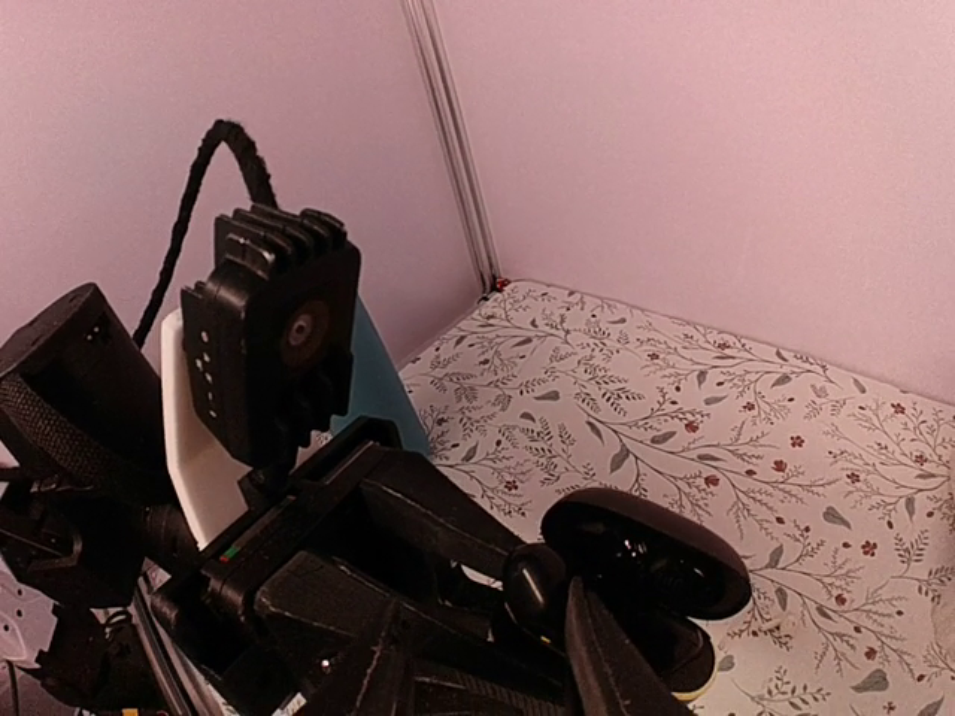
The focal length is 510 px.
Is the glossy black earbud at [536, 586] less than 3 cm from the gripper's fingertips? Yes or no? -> Yes
